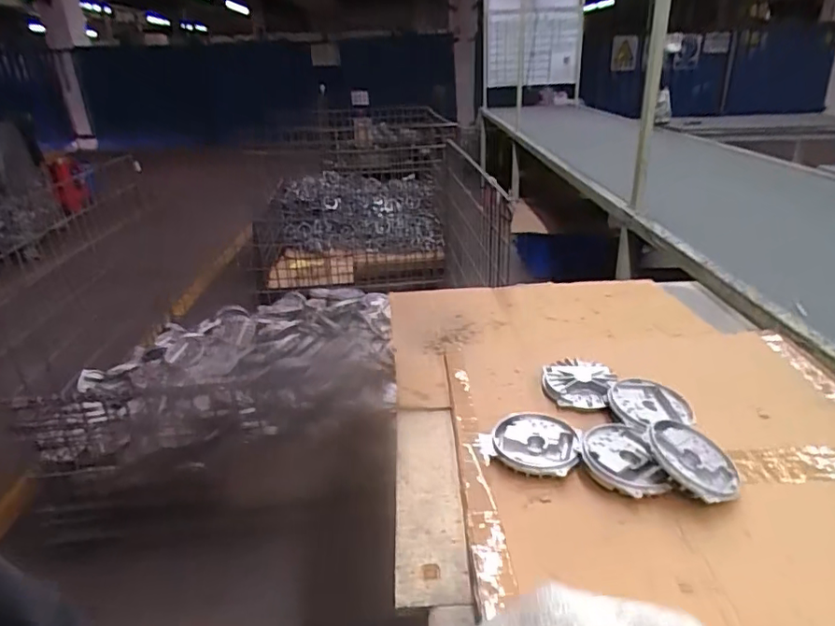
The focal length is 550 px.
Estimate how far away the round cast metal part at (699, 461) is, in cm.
62.7
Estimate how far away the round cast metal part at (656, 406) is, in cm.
73.3
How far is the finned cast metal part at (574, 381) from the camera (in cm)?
80.0
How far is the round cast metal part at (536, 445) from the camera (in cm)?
69.1
